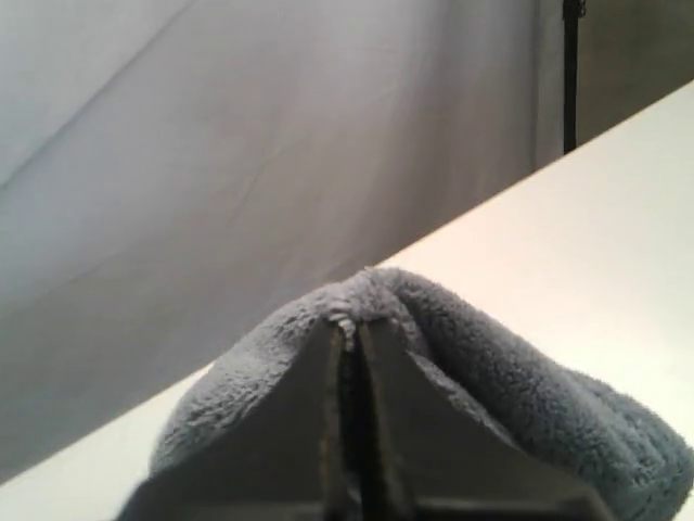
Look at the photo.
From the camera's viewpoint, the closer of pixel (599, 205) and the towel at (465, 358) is the towel at (465, 358).
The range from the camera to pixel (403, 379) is 88mm.
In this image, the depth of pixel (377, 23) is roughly 848mm.
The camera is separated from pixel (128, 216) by 750mm.
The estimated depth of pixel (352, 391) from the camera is 101mm.
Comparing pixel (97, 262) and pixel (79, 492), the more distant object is pixel (97, 262).
